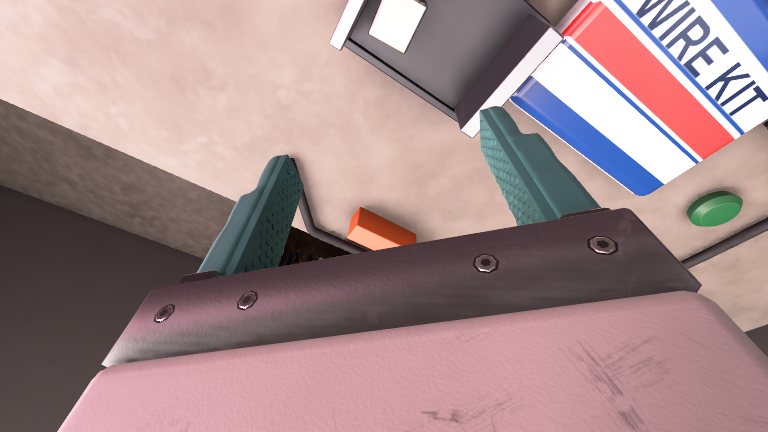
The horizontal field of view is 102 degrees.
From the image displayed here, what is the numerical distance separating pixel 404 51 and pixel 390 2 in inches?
1.62

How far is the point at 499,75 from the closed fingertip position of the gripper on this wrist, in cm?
20.4

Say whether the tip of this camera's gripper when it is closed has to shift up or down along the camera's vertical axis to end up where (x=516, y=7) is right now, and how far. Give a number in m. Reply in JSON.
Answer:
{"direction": "up", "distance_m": 0.165}

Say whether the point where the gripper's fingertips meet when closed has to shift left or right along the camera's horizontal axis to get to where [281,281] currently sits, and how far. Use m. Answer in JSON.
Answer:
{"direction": "left", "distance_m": 0.023}

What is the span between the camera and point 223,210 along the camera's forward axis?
59.06 inches

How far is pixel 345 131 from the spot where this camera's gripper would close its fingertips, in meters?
0.276

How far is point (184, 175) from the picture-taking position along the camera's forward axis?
470mm

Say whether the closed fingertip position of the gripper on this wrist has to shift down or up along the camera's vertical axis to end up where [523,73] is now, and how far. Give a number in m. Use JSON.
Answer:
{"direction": "up", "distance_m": 0.095}

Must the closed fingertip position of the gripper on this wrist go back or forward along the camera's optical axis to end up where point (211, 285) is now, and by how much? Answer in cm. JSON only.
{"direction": "back", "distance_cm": 7.6}

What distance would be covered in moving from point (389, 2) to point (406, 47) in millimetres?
39

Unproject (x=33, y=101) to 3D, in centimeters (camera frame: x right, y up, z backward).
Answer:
(-45.4, 14.8, -40.3)

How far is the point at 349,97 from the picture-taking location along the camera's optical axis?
0.379 metres

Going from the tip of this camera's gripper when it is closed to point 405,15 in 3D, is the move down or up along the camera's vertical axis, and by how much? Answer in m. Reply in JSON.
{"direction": "up", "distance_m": 0.147}

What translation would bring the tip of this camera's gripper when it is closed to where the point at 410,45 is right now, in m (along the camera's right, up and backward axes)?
(0.027, 0.143, -0.168)

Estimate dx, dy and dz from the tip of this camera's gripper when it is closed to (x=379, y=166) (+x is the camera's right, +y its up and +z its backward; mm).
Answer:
(-6, 39, -293)

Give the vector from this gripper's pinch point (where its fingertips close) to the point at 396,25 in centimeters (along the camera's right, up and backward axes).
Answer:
(1.1, 14.2, -13.3)

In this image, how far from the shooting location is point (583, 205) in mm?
81

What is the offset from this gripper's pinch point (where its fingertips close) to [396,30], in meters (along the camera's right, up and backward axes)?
(0.011, 0.139, -0.135)

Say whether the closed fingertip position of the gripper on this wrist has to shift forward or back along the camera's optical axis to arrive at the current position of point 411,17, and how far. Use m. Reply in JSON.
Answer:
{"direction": "forward", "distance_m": 0.128}

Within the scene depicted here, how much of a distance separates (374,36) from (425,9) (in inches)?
1.98
